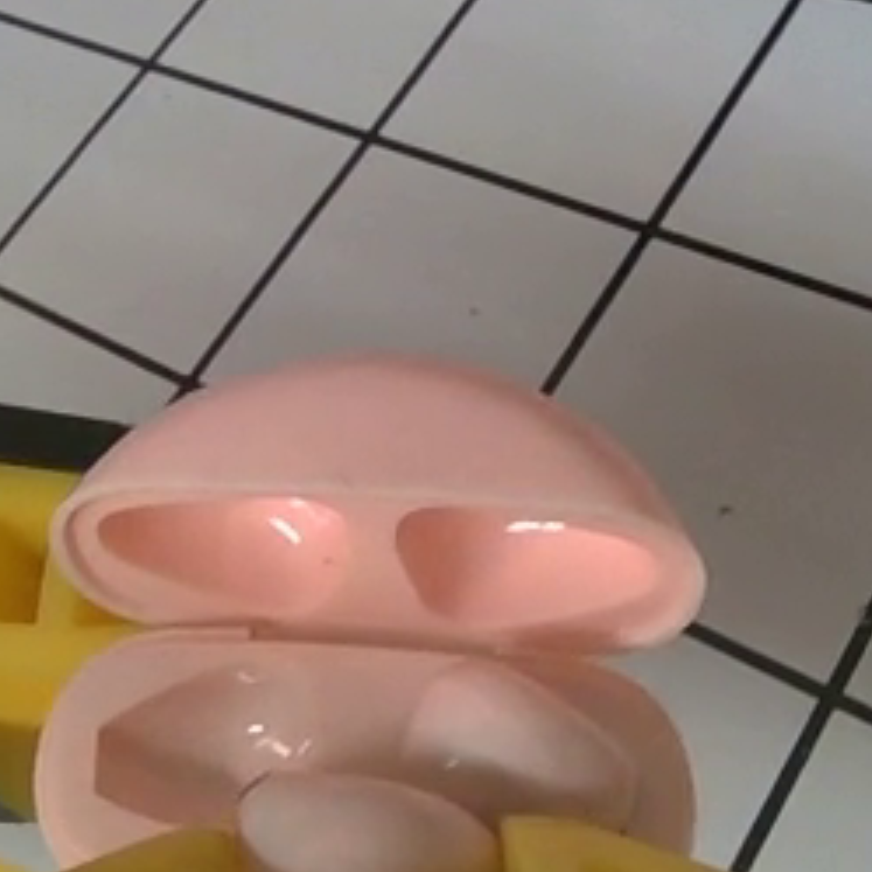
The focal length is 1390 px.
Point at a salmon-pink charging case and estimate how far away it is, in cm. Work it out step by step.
Location: (383, 558)
Edge pixels: (116, 613), (697, 600)
Size in pixels = sqrt((697 - 116)^2 + (613 - 600)^2) = 581 px
Real size: about 4.4 cm
Distance from the camera = focal length * real size / size in pixels = 1390 * 4.4 / 581 = 10.5 cm
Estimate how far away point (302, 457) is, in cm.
9.7
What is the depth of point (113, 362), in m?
0.428
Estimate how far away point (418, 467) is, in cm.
9.5
